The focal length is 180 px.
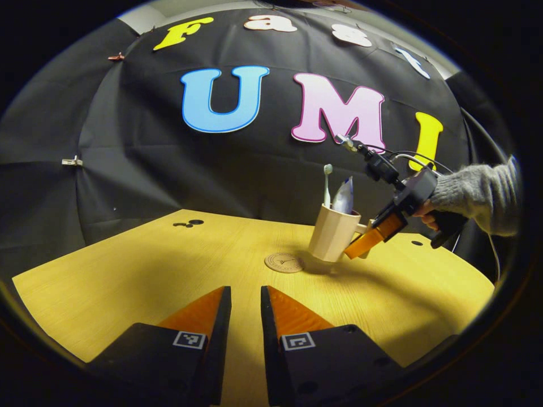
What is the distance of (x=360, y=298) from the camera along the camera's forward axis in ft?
0.836

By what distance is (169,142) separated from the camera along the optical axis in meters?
0.570

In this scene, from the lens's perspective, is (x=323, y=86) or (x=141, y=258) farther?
(x=323, y=86)

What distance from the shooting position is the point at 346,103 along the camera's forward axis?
51.0 cm

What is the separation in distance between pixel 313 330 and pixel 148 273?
30.9 centimetres

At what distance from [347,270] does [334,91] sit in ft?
2.083

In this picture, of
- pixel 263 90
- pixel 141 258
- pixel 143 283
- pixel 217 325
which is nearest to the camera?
pixel 217 325

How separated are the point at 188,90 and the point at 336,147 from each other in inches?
22.74

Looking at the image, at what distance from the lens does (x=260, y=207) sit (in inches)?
26.24

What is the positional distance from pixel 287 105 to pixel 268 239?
0.495 metres

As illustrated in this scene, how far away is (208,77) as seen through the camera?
47.2 centimetres

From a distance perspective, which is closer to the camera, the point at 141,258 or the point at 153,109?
the point at 141,258

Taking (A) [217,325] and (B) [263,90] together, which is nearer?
(A) [217,325]

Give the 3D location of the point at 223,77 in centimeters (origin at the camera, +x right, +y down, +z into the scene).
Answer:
(-15.1, -51.2, 48.0)

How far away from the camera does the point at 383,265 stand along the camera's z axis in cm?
38.5

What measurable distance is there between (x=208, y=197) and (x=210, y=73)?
21.79 inches

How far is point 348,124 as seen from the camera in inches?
21.12

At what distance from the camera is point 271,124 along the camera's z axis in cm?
54.8

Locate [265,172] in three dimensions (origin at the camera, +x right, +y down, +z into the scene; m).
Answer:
(-0.019, -0.122, 0.613)

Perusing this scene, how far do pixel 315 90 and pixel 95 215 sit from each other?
1004mm

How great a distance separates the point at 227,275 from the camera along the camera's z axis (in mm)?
307

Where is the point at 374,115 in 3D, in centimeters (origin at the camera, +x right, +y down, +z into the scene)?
(39.3, -36.7, 51.4)

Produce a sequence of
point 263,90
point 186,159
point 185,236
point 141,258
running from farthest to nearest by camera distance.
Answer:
point 186,159 > point 263,90 > point 185,236 > point 141,258
